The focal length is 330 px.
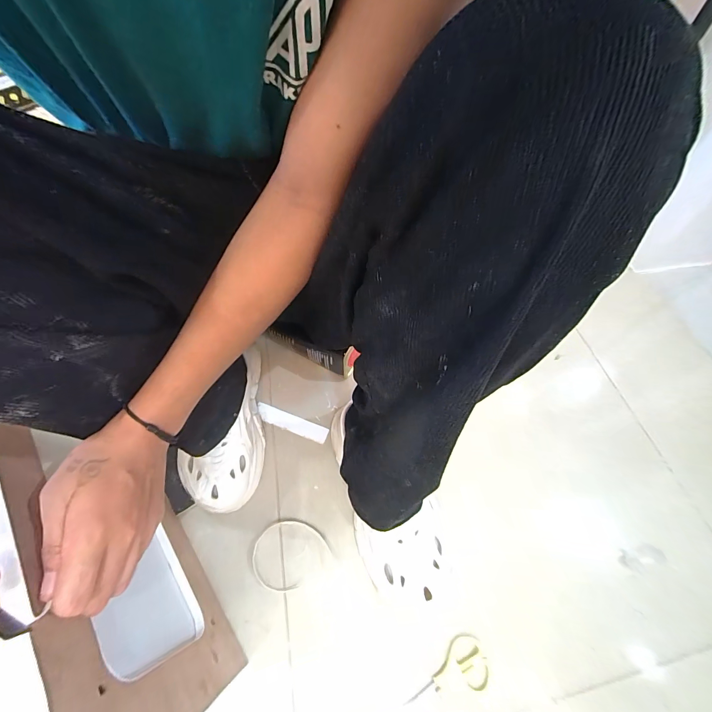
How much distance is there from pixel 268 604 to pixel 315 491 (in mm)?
137

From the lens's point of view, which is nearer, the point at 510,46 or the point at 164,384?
the point at 510,46

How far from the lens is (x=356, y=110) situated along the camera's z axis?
17.0 cm

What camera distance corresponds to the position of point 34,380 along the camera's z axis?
0.601ft

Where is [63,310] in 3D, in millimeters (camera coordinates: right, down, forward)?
(-158, -24, 176)

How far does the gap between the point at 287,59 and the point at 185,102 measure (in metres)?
0.070

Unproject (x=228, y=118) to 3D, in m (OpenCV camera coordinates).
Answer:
(-0.077, -0.144, 0.198)

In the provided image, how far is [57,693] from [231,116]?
1.128 ft

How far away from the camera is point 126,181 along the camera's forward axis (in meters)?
0.201

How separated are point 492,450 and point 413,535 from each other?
0.771ft

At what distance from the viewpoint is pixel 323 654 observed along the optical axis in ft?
1.213

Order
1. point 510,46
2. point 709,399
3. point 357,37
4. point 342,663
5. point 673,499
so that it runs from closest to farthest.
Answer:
point 510,46 → point 357,37 → point 342,663 → point 673,499 → point 709,399

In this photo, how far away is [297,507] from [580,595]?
15.77 inches

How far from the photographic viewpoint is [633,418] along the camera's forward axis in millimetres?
522

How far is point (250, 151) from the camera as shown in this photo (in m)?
0.227

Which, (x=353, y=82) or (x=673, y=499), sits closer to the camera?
(x=353, y=82)

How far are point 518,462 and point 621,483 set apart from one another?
148 millimetres

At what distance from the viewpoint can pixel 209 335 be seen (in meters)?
0.248

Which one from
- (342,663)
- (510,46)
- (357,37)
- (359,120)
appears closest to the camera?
(510,46)

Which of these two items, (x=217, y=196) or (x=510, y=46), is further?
(x=217, y=196)

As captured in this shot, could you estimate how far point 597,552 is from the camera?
1.465 feet

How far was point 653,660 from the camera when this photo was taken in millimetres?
383

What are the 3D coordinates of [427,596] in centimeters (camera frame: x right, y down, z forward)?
(7.9, 26.7, 36.2)
